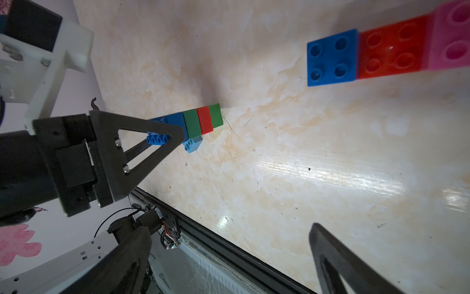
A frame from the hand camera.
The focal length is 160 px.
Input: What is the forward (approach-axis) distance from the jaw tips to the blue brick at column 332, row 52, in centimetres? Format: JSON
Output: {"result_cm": 7.2}
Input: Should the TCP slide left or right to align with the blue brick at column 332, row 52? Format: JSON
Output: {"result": "right"}
